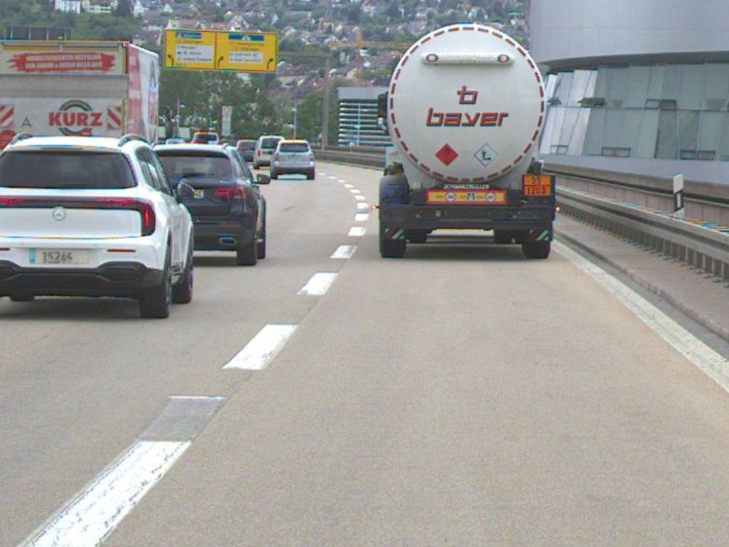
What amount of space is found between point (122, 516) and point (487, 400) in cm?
676

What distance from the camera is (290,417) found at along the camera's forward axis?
63.0 ft

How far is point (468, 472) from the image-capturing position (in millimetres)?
15877

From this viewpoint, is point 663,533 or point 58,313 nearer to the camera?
point 663,533

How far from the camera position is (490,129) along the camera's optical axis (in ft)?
148

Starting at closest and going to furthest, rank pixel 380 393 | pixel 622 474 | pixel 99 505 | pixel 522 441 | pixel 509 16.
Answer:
pixel 99 505
pixel 622 474
pixel 522 441
pixel 380 393
pixel 509 16

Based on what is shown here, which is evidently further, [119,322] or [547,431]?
[119,322]

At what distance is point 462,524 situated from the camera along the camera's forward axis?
13.6 meters

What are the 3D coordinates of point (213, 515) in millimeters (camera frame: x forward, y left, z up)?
(13830, 648, -1032)

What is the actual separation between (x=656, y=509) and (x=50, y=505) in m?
2.69

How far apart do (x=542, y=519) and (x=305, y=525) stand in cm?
107

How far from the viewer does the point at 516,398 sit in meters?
20.8

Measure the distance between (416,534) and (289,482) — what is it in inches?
85.4

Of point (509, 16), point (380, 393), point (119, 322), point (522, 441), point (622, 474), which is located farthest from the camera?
point (509, 16)

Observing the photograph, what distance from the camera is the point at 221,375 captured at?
22.7 m

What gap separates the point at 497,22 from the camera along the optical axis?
1781 inches

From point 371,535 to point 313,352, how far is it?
1209 centimetres

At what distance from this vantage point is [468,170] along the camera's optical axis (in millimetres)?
45054

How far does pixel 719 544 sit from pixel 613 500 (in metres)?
1.59

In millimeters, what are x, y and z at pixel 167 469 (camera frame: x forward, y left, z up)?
(15765, 963, -954)

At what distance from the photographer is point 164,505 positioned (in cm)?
1434

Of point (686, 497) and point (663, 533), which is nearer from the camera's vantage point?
point (663, 533)

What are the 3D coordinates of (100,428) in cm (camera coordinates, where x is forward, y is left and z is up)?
(1814, 148, -87)
